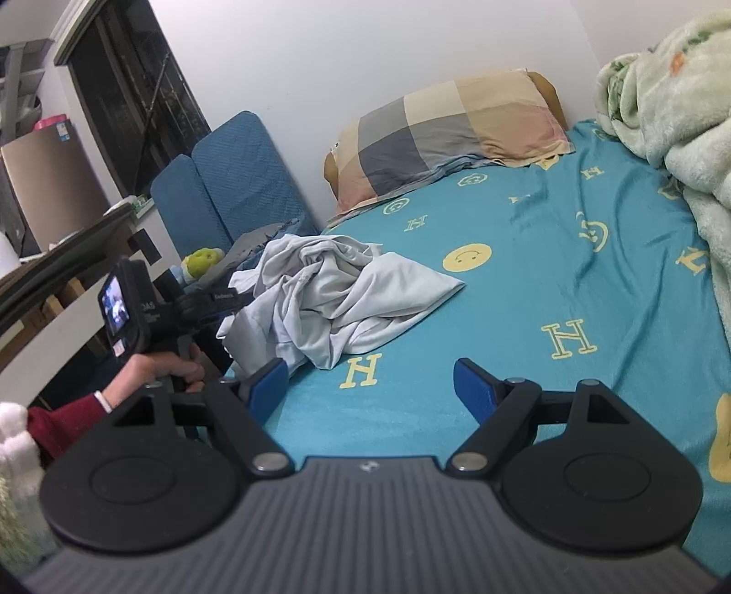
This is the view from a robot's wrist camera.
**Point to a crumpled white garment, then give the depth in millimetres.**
x=329, y=297, 363 mm

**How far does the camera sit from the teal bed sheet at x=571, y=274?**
325 mm.

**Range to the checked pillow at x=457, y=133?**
856 mm.

